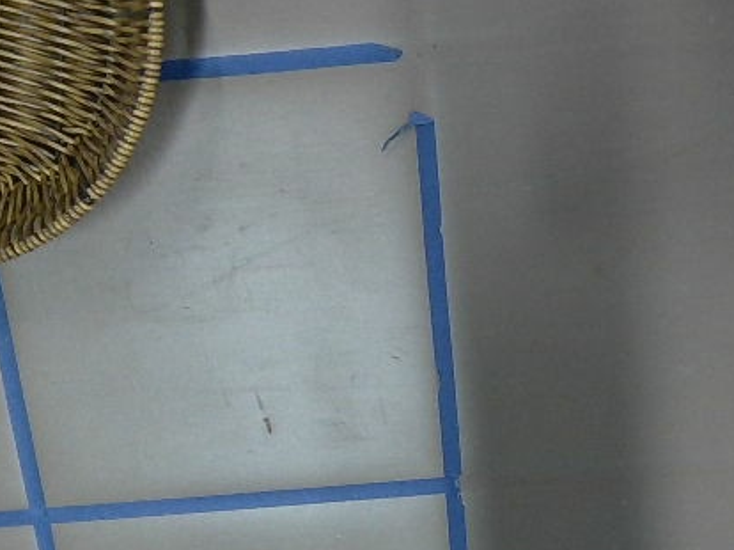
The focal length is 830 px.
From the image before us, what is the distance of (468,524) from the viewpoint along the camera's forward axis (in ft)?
1.567

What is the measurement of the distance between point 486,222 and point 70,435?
26.4 centimetres

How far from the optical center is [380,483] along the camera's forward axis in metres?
0.477

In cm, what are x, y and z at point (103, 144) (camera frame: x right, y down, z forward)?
(-12.7, -6.3, 42.2)

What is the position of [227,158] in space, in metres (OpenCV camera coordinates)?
(-0.071, -0.060, 0.443)

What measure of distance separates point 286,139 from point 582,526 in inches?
10.87

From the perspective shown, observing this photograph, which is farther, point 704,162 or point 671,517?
point 671,517

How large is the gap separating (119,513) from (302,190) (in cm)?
22.0

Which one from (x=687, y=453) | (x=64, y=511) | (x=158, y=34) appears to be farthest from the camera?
(x=64, y=511)

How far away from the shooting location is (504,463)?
18.39 inches

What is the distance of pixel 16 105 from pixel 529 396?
308 millimetres

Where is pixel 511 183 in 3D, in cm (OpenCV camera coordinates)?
(7.6, -4.8, 43.1)

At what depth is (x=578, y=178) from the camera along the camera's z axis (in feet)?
1.401

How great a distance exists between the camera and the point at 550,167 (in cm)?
42.8

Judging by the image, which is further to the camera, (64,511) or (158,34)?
(64,511)

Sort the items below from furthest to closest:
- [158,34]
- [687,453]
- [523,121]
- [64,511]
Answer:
[64,511] > [687,453] > [523,121] > [158,34]

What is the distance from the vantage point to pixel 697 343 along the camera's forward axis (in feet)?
1.444

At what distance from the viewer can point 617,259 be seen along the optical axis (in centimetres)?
43.5

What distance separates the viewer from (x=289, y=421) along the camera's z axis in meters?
0.473

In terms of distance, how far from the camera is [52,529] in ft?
1.648

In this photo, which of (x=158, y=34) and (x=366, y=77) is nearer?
(x=158, y=34)

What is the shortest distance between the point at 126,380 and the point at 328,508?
0.135m

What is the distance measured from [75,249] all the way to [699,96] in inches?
13.26
